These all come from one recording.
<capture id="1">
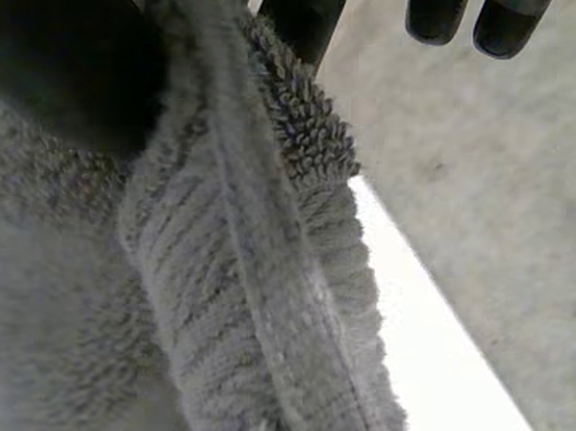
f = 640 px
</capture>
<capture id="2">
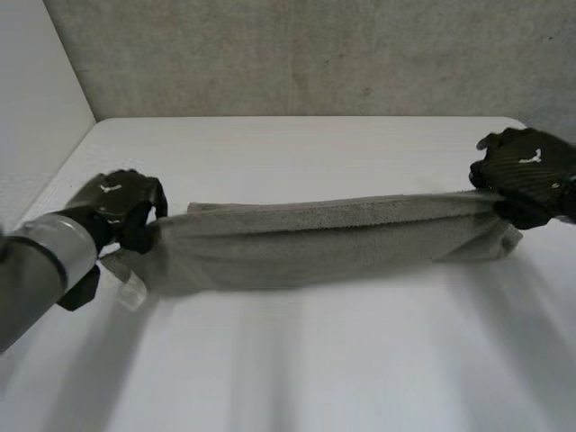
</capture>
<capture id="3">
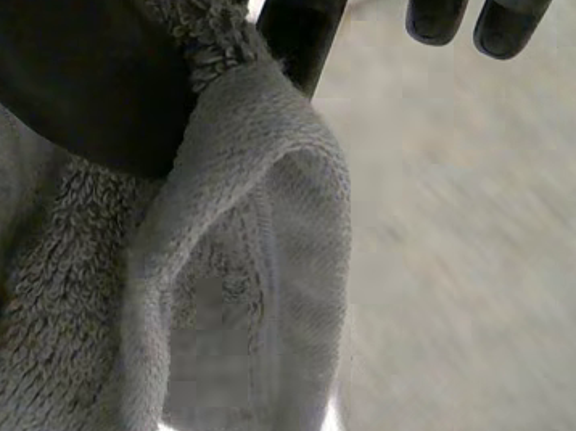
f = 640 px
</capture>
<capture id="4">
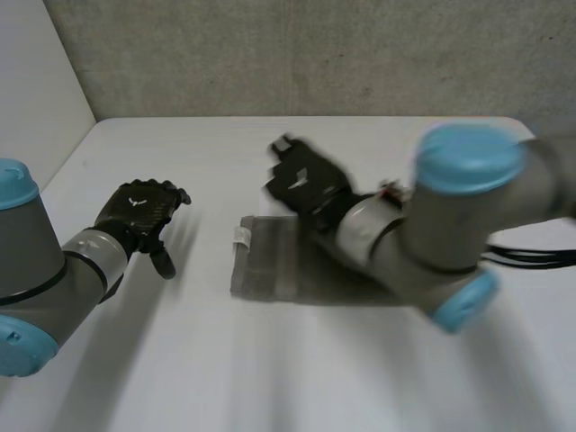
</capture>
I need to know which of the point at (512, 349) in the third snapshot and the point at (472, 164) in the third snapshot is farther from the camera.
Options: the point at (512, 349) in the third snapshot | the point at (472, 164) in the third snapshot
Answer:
the point at (472, 164) in the third snapshot
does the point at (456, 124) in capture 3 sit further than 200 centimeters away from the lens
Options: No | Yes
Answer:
No
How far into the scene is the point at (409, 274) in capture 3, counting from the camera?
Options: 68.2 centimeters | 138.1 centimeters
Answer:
68.2 centimeters
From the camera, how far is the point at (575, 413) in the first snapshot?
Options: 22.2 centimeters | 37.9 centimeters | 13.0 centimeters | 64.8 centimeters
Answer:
64.8 centimeters
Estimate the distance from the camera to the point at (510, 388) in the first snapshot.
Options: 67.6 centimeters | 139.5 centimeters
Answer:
67.6 centimeters
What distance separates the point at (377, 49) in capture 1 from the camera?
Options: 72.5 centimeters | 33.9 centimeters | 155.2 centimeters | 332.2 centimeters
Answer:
72.5 centimeters
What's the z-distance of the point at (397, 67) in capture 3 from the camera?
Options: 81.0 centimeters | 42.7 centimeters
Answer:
81.0 centimeters
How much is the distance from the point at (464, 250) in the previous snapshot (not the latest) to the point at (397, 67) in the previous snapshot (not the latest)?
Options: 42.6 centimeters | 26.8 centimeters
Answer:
26.8 centimeters
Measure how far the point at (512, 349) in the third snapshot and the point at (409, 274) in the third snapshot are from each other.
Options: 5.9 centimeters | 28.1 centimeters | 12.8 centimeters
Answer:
12.8 centimeters
